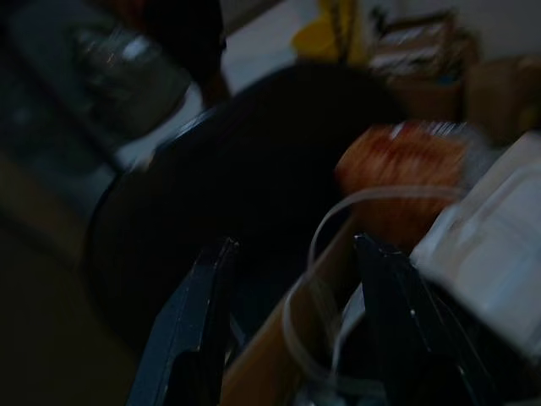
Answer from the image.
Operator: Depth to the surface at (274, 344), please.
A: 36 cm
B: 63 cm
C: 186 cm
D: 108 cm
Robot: A: 36 cm
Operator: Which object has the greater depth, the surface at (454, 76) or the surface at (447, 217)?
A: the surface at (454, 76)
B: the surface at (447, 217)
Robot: A: the surface at (454, 76)
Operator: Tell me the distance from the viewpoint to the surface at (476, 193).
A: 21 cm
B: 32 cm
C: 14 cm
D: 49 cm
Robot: B: 32 cm
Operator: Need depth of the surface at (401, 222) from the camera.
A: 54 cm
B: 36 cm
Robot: B: 36 cm
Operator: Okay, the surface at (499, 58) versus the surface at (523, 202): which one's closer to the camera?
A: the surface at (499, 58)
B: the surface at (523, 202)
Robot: B: the surface at (523, 202)
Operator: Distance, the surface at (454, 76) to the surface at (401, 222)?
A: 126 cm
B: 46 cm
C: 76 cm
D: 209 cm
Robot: C: 76 cm
